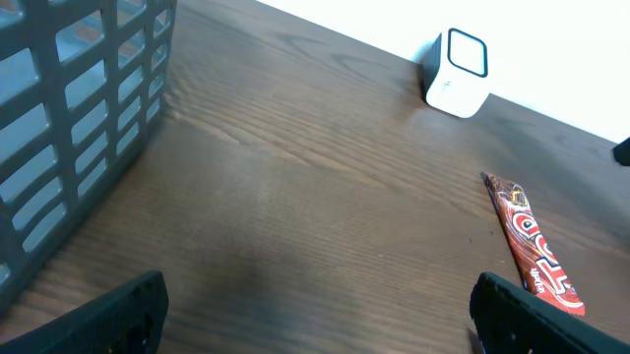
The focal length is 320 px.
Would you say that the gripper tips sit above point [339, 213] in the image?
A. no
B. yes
A

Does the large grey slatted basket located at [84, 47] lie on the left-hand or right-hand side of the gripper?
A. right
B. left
B

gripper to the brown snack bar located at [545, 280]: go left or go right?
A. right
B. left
A

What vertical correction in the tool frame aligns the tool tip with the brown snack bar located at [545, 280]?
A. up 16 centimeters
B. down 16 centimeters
B

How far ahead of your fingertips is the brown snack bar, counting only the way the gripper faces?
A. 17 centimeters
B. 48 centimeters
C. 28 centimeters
A

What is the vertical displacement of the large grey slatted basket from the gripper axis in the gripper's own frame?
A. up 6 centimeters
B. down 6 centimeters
A

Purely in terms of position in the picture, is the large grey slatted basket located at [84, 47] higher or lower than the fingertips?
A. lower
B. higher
B

